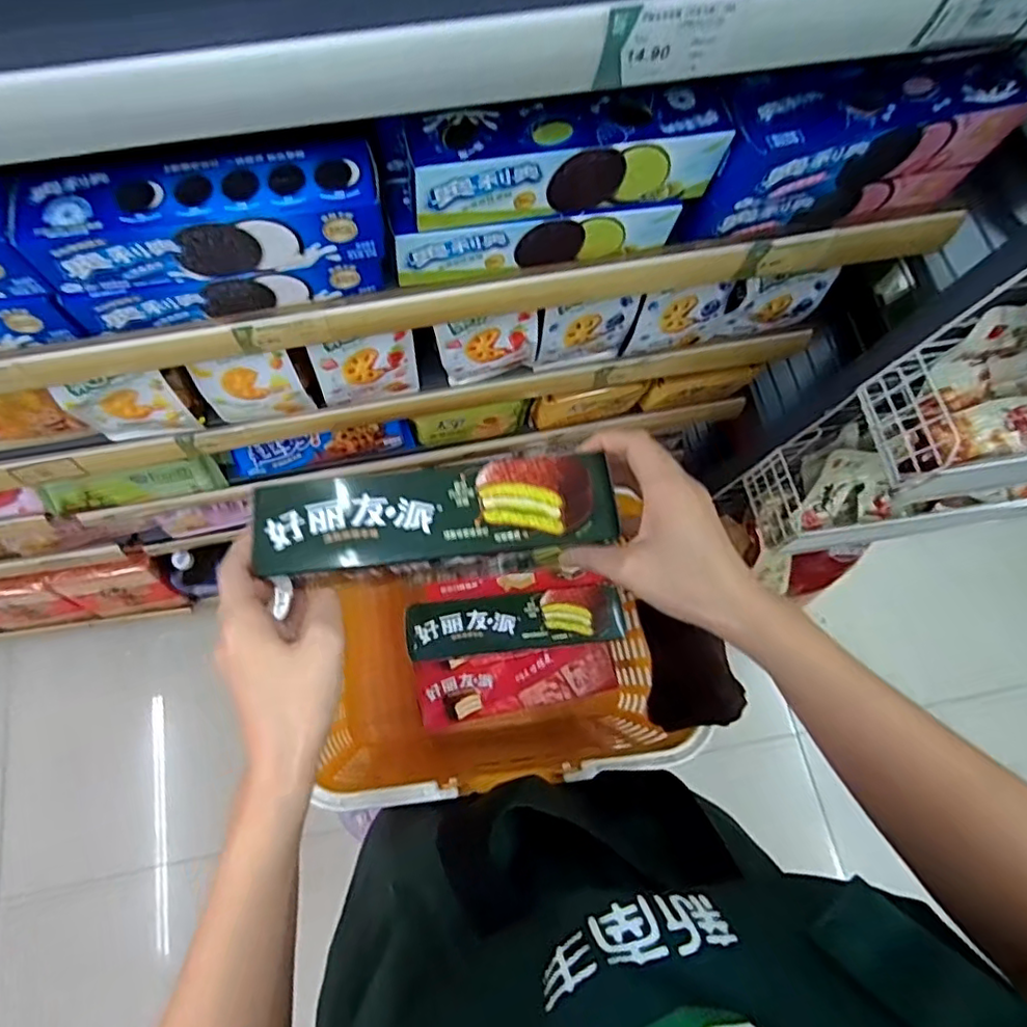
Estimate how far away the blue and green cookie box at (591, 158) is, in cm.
40.7
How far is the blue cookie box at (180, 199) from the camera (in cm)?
38.8
